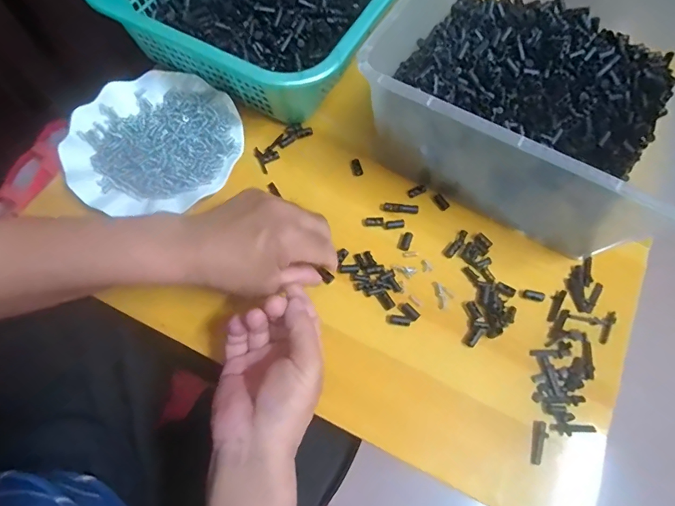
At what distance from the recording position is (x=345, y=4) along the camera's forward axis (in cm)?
51.5

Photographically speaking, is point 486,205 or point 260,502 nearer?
point 260,502

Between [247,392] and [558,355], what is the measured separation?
0.938ft

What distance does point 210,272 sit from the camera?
0.337m

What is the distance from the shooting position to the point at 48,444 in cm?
43.3

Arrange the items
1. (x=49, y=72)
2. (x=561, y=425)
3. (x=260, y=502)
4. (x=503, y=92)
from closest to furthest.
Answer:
(x=260, y=502), (x=561, y=425), (x=503, y=92), (x=49, y=72)

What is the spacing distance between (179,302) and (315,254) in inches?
6.00

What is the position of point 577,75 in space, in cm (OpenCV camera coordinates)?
(25.8, -19.1, 47.1)

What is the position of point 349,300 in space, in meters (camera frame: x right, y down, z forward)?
(0.012, 0.047, 0.426)

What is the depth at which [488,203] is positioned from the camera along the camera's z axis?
0.465 m

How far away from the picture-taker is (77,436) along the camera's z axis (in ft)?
1.427

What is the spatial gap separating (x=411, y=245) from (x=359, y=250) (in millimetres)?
53

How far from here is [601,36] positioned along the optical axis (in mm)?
481

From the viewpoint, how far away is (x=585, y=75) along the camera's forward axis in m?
0.471

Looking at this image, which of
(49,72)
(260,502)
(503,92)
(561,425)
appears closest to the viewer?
(260,502)

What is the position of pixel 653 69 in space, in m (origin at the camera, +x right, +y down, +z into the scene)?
(0.343, -0.199, 0.475)

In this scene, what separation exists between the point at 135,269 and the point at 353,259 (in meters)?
0.200

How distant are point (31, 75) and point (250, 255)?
760 millimetres

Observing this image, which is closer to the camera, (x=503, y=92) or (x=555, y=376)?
(x=555, y=376)

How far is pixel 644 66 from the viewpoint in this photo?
0.476 meters

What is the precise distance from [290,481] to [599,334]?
0.317 m

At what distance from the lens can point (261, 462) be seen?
291 mm

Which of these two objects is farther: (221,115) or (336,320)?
(221,115)
